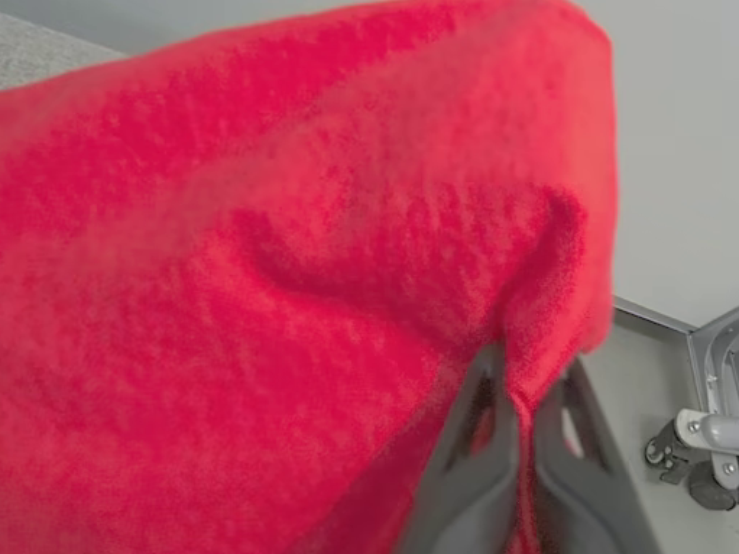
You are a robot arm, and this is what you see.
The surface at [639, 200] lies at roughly 63 centimetres from the camera.
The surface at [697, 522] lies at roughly 71 centimetres from the camera.
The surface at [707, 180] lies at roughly 60 centimetres from the camera.
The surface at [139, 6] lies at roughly 51 centimetres from the camera.
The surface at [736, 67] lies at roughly 50 centimetres from the camera.
